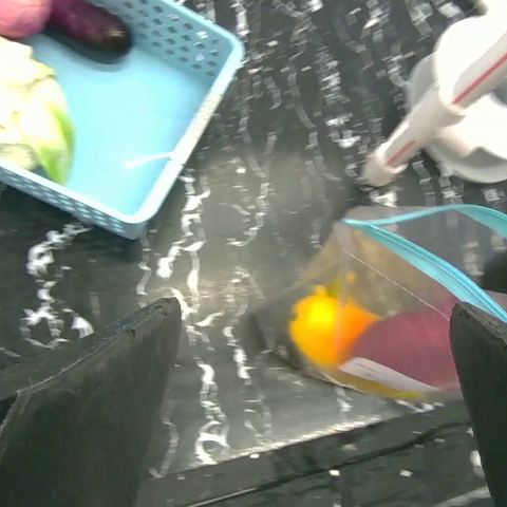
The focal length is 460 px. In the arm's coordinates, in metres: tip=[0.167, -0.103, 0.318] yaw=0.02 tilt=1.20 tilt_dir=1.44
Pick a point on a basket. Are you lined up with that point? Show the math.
Basket: pixel (174, 74)
Spot straight below the gripper: (202, 366)
Error right in the image: about -0.052 m
Error up in the image: about 0.302 m
Image right, in the arm's axes = (cos(yaw), sin(yaw)) = (cos(0.02), sin(0.02)) = (1.000, 0.020)
Image up, in the arm's axes = (-sin(yaw), cos(yaw)) = (-0.020, 1.000)
Move = error right * image right + error up * image up = -0.052 * (1.000, 0.020) + 0.302 * (-0.020, 1.000) = (-0.058, 0.301) m
Target = tip + move = (0.167, -0.103) + (-0.058, 0.301) = (0.109, 0.198) m
Length of the move = sqrt((-0.058)^2 + 0.301^2) = 0.307 m
Lined up (within 0.02 m)? 0.307 >= 0.02, so no
